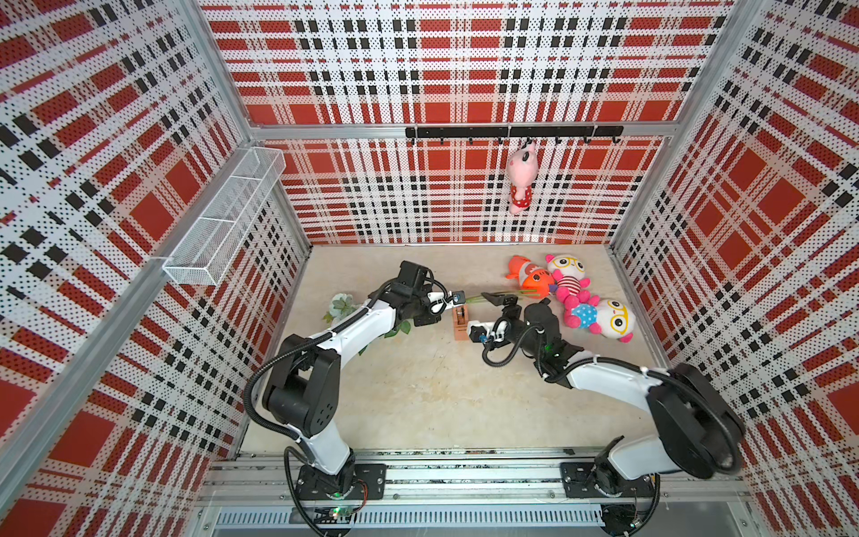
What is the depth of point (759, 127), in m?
0.701
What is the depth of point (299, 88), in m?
0.842
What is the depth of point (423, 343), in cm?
98.4
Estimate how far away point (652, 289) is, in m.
1.075
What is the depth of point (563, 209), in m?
1.183
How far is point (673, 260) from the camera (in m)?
0.973
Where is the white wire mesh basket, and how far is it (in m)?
(254, 179), 0.796 m
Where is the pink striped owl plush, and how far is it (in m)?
(568, 271), 1.063 m
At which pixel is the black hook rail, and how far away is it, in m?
(413, 132), 0.896 m
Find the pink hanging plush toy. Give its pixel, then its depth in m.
(522, 164), 0.915 m
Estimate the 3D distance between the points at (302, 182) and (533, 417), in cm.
98.8
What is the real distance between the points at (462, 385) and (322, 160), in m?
0.783
